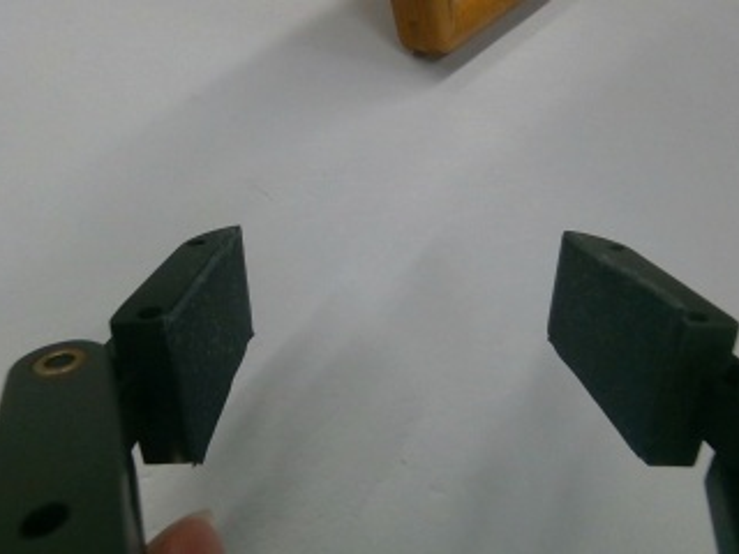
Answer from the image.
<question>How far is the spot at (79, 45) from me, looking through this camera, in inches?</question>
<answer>Maybe 7.1 in.</answer>
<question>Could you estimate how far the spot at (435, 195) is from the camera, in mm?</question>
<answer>I'd say 160 mm.</answer>
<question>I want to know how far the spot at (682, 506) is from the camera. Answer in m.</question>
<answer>I'd say 0.118 m.</answer>
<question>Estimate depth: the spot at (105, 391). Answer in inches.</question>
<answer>That's 2.5 in.</answer>
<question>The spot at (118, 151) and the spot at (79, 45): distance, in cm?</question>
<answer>It comes to 5.7 cm.</answer>
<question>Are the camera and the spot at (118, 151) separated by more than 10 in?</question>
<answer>no</answer>
